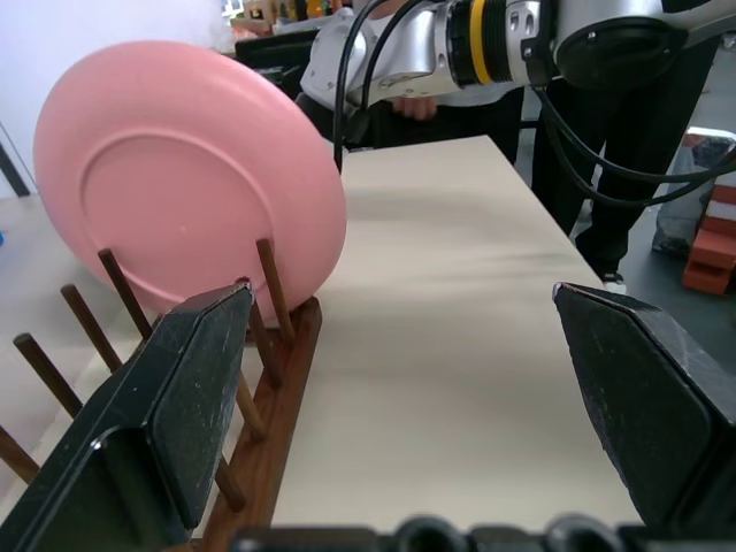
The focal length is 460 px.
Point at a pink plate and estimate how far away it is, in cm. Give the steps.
Pixel: (190, 194)
Edges: (46, 101), (333, 265)
Span in pixels = √((333 − 46)² + (265 − 101)²) = 331 px
True span ≈ 18.9 cm
Depth = focal length × true span / span in pixels = 460 × 18.9 / 331 = 26.3 cm
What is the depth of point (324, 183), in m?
0.270
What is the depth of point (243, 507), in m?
0.231
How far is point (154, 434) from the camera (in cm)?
5.9
